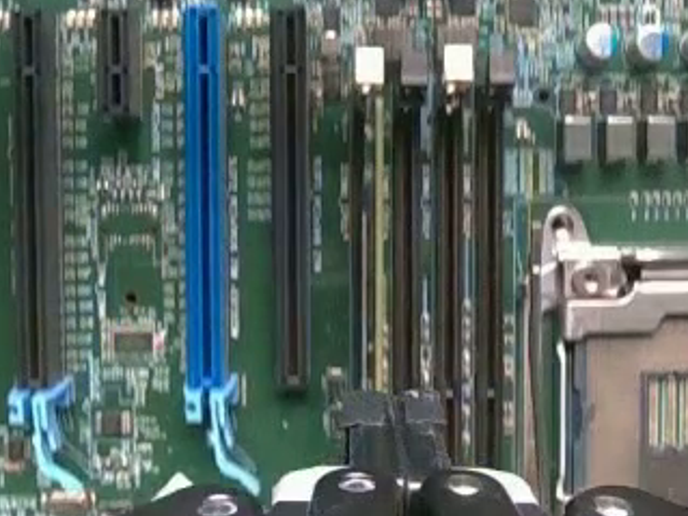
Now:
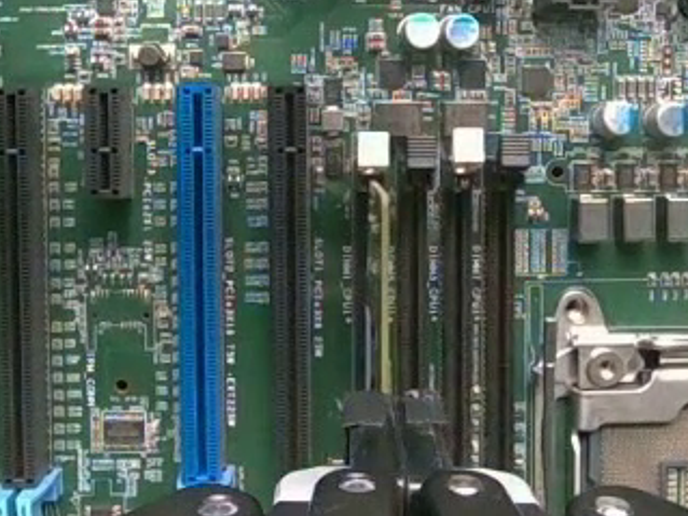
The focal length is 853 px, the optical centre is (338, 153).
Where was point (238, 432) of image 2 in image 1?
[240, 343]
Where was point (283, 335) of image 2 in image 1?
[284, 251]
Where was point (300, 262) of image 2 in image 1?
[300, 181]
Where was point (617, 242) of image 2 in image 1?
[601, 163]
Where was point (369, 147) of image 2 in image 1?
[366, 64]
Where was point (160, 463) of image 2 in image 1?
[167, 372]
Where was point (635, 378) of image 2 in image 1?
[617, 292]
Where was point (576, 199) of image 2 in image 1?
[562, 121]
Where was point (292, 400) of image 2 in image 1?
[292, 311]
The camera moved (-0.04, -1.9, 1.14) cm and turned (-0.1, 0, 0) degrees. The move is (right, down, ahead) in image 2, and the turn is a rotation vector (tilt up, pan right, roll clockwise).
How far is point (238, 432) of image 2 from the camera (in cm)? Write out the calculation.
Match in image 1: (240, 343)
Lens distortion: small
Corrected for the turn = (240, 343) rotated by (0.1, 0, 0) degrees = (240, 341)
Parallax in y = 341 − 432 = -91 px
Pixels from centre = 341 − 153 = 188 px
Depth = (focal length × move down − pixels from centre × move ahead) / parallax = (853 × (-1.9) − 188 × 1.14) / (-91) = (-1620.7 − 214.32) / (-91) = -1835.02 / (-91) = 20.2 cm
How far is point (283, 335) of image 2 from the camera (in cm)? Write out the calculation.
Match in image 1: (284, 251)
Lens distortion: small
Corrected for the turn = (284, 251) rotated by (0.1, 0, 0) degrees = (284, 249)
Parallax in y = 249 − 335 = -86 px
Pixels from centre = 249 − 153 = 96 px
Depth = (focal length × move down − pixels from centre × move ahead) / parallax = (853 × (-1.9) − 96 × 1.14) / (-86) = (-1620.7 − 109.44) / (-86) = -1730.14 / (-86) = 20.1 cm
